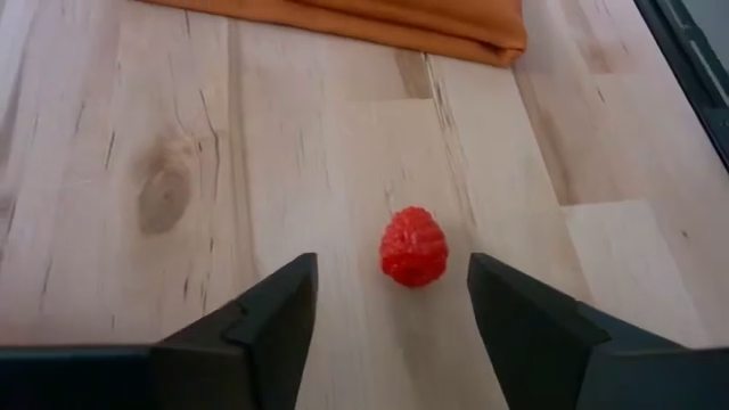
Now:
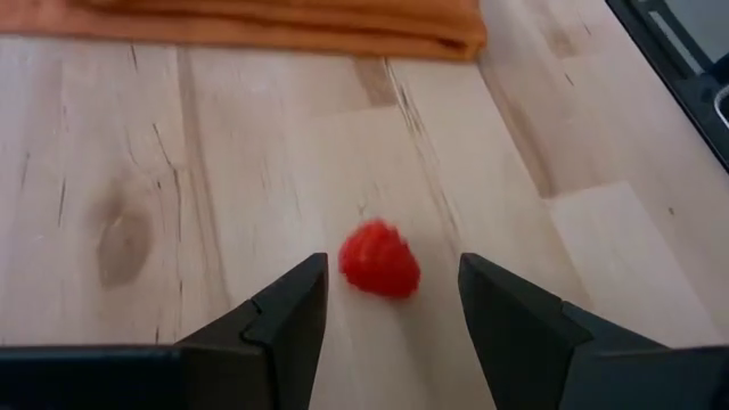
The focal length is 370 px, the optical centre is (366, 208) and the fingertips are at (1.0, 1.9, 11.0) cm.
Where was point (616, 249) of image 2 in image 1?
[626, 264]
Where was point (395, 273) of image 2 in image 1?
[421, 261]
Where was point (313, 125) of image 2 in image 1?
[350, 109]
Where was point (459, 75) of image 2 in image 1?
[494, 78]
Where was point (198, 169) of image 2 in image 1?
[238, 136]
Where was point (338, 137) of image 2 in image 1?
[373, 123]
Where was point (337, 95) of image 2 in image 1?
[376, 82]
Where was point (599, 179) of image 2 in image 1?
[618, 195]
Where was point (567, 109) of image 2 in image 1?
[596, 124]
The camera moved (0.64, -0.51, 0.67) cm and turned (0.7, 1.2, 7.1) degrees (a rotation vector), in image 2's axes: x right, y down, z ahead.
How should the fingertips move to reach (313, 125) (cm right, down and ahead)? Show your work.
Same point in image 1: (350, 109)
Lens distortion: small
Corrected for the turn = (350, 109) rotated by (-0.7, -1.2, -7.1) degrees = (330, 117)
Shift in x = 330 - 313 = 17 px
Pixels from centre = 330 - 366 = -36 px
Depth = (focal length * move right - pixels from centre * move ahead) / shift = (370 * 0.64 - (-36) * 0.67) / 17 = (236.8 - (-24.12)) / 17 = 260.92 / 17 = 15.3 cm
Right of the camera = (x - centre x) * depth / focal length = (313 - 366) * 15.3 / 370 = -2.2 cm
Down from the camera = (y - centre y) * depth / focal length = (125 - 208) * 15.3 / 370 = -3.4 cm
Offset = (right, down, depth) - fingertips = (-2.2, -3.4, 15.3) - (1.0, 1.9, 11.0) = (-3.2, -5.3, 4.3) cm
Is that point where the fingertips would close? no
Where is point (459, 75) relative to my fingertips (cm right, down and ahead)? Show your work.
Same point in image 1: (494, 78)
Lens distortion: small
Corrected for the turn = (494, 78) rotated by (-0.7, -1.2, -7.1) degrees = (468, 70)
Shift in x = 468 - 459 = 9 px, too small to triangulate
Depth by eye: about 17.0 cm
Right of the camera = (x - centre x) * depth / focal length = (459 - 366) * 17.0 / 370 = 4.3 cm
Down from the camera = (y - centre y) * depth / focal length = (75 - 208) * 17.0 / 370 = -6.1 cm
Offset = (right, down, depth) - fingertips = (4.3, -6.1, 17.0) - (1.0, 1.9, 11.0) = (3.3, -8.0, 6.0) cm
Is that point where the fingertips would close? no
